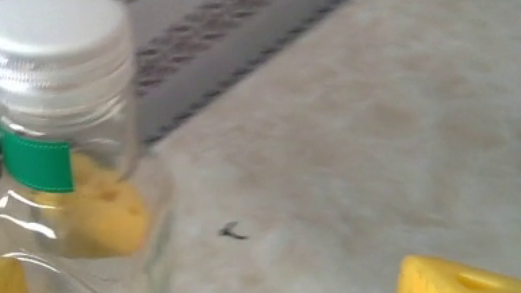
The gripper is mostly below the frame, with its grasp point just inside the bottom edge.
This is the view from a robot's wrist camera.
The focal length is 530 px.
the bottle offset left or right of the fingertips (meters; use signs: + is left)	0.040
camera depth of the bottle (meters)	0.159
